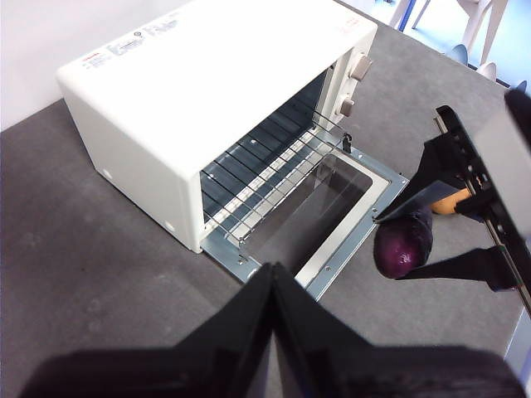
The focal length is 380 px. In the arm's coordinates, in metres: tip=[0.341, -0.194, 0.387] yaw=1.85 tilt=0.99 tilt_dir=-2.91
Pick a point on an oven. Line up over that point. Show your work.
Oven: pixel (183, 75)
Spot straight below the gripper: below the image
Error right in the image ≈ -0.088 m
Error up in the image ≈ 0.308 m
Image right, in the arm's axes = (cos(yaw), sin(yaw)) = (cos(1.85), sin(1.85)) = (-0.276, 0.961)
Image up, in the arm's axes = (-sin(yaw), cos(yaw)) = (-0.961, -0.276)
Move = error right × image right + error up × image up = -0.088 × (-0.276, 0.961) + 0.308 × (-0.961, -0.276) = (-0.272, -0.170) m
Target = tip + move = (0.341, -0.194) + (-0.272, -0.170) = (0.069, -0.364) m
Distance to move = √((-0.272)² + (-0.170)²) = 0.321 m
Lined up before the move (within 0.02 m)? 0.321 ≥ 0.02, so no
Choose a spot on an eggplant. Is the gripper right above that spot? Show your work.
Eggplant: pixel (404, 244)
Spot straight below the gripper: below the image
Error right in the image ≈ 0.116 m
Error up in the image ≈ 0.102 m
Image right, in the arm's axes = (cos(yaw), sin(yaw)) = (cos(1.85), sin(1.85)) = (-0.276, 0.961)
Image up, in the arm's axes = (-sin(yaw), cos(yaw)) = (-0.961, -0.276)
Move = error right × image right + error up × image up = 0.116 × (-0.276, 0.961) + 0.102 × (-0.961, -0.276) = (-0.130, 0.083) m
Target = tip + move = (0.341, -0.194) + (-0.130, 0.083) = (0.211, -0.111) m
Distance to move = √((-0.130)² + 0.083²) = 0.154 m
Lined up (within 0.02 m)? 0.154 ≥ 0.02, so no
